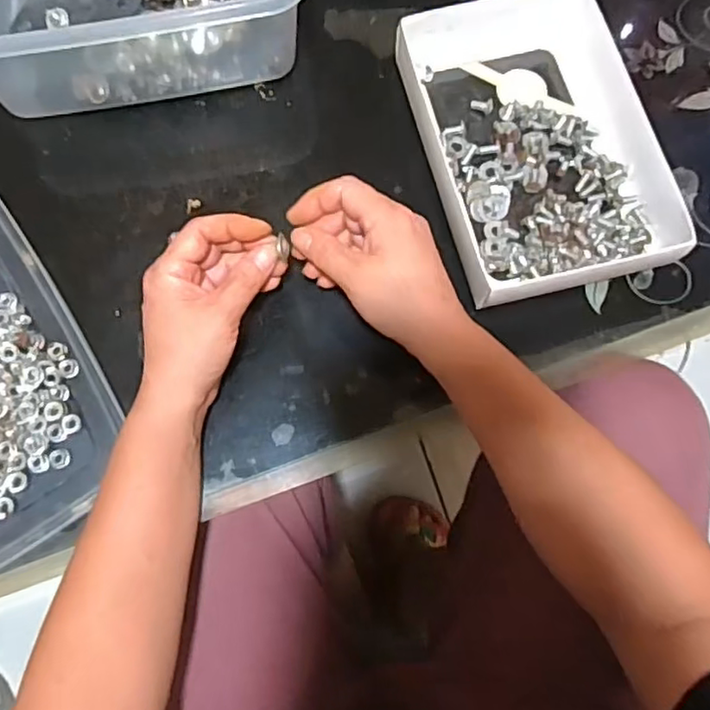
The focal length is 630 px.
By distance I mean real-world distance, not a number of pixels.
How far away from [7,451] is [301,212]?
233 mm

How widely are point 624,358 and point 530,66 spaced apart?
23.2 cm

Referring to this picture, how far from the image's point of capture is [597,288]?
43.5 centimetres

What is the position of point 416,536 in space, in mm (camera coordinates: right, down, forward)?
(73, 216, 763)

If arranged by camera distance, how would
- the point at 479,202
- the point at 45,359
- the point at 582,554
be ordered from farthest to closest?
the point at 479,202 → the point at 45,359 → the point at 582,554

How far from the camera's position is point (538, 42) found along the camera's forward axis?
45.8 cm

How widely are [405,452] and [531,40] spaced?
1.673 feet

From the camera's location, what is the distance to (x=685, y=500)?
416 mm

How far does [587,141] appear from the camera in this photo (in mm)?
449

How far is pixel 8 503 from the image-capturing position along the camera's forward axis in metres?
0.377

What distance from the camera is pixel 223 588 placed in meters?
0.427

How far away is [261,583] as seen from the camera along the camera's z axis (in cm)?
43.4

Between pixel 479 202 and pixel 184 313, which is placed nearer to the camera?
pixel 184 313

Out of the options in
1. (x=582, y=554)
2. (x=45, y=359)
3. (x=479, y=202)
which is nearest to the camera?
(x=582, y=554)

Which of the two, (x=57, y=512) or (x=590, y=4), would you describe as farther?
(x=590, y=4)

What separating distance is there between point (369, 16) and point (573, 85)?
0.527ft

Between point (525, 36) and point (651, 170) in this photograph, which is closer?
point (651, 170)

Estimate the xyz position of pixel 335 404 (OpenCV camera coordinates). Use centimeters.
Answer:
(-1.3, 3.2, 40.8)

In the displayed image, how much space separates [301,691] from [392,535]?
14.15 inches

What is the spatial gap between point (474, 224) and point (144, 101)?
0.831 feet

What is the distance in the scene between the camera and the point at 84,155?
0.446 m

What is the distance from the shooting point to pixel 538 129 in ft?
1.479

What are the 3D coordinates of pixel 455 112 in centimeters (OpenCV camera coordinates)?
(7.3, -17.6, 45.9)
